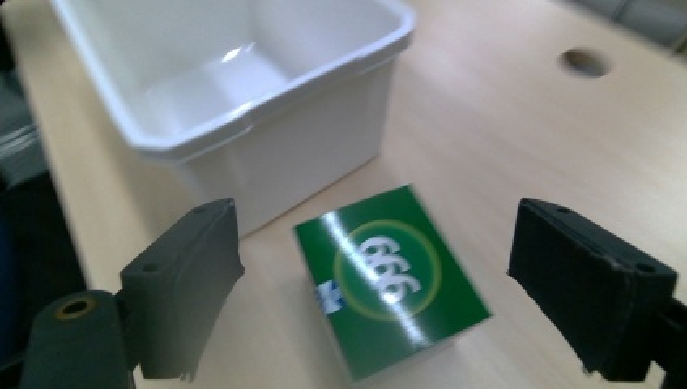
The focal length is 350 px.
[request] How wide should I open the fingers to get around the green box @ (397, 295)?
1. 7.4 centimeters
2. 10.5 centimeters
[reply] 1. 7.4 centimeters
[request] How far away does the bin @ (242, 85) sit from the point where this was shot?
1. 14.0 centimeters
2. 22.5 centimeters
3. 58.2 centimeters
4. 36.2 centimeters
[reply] 4. 36.2 centimeters
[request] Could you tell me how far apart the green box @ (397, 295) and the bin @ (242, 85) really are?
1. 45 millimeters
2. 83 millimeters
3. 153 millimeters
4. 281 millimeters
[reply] 4. 281 millimeters
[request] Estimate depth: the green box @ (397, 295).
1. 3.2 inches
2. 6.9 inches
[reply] 2. 6.9 inches
